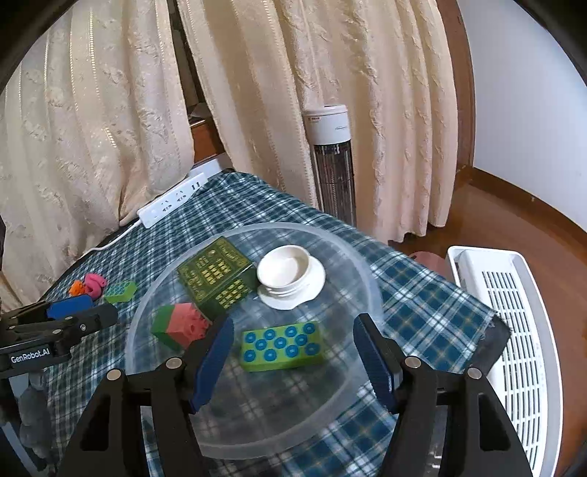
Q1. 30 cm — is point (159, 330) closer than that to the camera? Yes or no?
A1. yes

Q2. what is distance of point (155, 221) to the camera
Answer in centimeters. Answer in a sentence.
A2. The estimated depth of point (155, 221) from the camera is 43.1 cm.

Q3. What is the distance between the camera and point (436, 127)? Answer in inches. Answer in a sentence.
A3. From the lens, point (436, 127) is about 33.1 in away.

